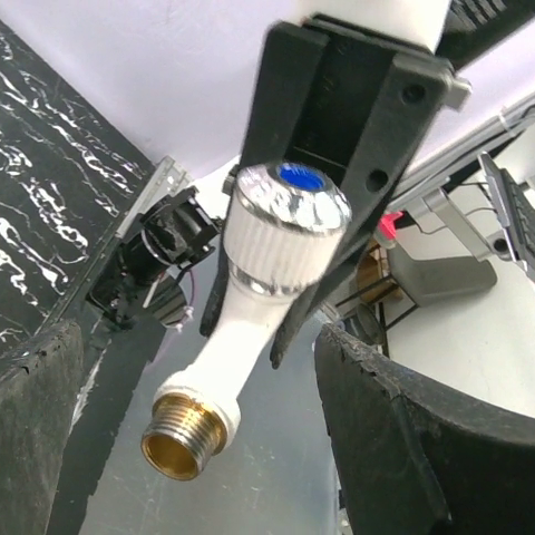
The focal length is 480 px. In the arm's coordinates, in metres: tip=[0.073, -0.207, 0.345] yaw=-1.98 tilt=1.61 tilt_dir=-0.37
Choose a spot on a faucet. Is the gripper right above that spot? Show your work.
Faucet: pixel (264, 290)
Where the gripper would land: left of the picture
Error right in the picture ≈ 0.015 m
Error up in the picture ≈ 0.015 m
Picture right, in the arm's axes = (cos(yaw), sin(yaw)) = (cos(-1.98), sin(-1.98)) = (-0.398, -0.917)
Picture up, in the arm's axes = (-sin(yaw), cos(yaw)) = (0.917, -0.398)
Move = error right * picture right + error up * picture up = 0.015 * (-0.398, -0.917) + 0.015 * (0.917, -0.398) = (0.008, -0.020) m
New position = tip + move = (0.073, -0.207) + (0.008, -0.020) = (0.081, -0.227) m
Length of the move = sqrt(0.008^2 + (-0.020)^2) = 0.022 m
Lined up (within 0.02 m)? 0.022 >= 0.02, so no
